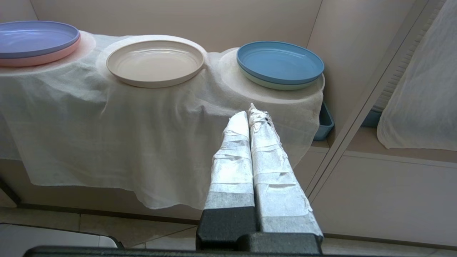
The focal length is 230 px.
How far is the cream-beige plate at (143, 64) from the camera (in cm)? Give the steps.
Actual size: about 19.5 cm
Edge pixels: (106, 64), (202, 64)
Apparent size = 202 - 106 = 96 px
Distance from the camera = focal length * actual size / apparent size = 230 * 19.5 / 96 = 46.7 cm
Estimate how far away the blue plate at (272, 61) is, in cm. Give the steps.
Actual size: about 18.9 cm
Edge pixels: (237, 58), (323, 67)
Apparent size = sqrt((323 - 237)^2 + (67 - 58)^2) = 86 px
Distance from the camera = focal length * actual size / apparent size = 230 * 18.9 / 86 = 50.5 cm
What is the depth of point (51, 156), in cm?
47.4
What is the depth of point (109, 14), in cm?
62.0
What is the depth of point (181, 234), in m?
0.707
